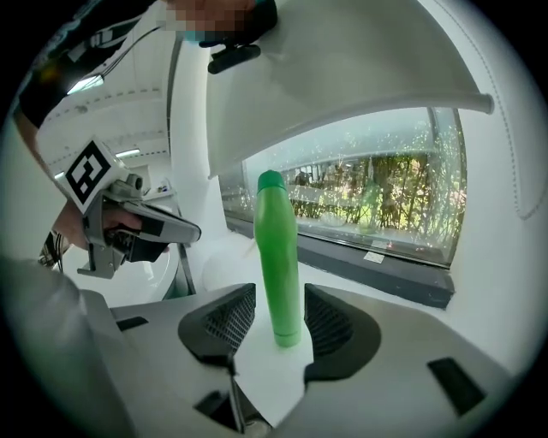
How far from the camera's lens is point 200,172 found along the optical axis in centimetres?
55.8

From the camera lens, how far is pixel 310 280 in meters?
0.272

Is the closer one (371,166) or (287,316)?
(287,316)

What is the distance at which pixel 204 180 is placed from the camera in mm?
574

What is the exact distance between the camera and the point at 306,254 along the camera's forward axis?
326 mm

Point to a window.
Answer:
(385, 198)

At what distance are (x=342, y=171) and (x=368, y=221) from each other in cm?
15.2

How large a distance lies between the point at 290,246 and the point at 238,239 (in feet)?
1.721

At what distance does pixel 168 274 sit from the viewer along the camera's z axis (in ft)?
0.654

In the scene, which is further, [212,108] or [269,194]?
[212,108]

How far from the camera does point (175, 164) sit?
485 millimetres

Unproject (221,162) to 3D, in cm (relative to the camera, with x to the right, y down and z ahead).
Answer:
(-19.6, -21.0, 42.9)

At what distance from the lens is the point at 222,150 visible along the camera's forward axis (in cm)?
40.3

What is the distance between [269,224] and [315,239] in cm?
29.9

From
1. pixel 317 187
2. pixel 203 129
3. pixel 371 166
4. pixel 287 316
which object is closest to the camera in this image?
pixel 287 316

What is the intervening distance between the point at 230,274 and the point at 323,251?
25.6cm

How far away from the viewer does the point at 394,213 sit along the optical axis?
9.66 inches

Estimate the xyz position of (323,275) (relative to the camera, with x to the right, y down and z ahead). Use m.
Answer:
(0.111, 0.128, 0.278)

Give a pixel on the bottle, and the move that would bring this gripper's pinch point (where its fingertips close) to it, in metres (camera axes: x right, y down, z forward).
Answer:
(279,248), offset (0.010, -0.030, -0.007)
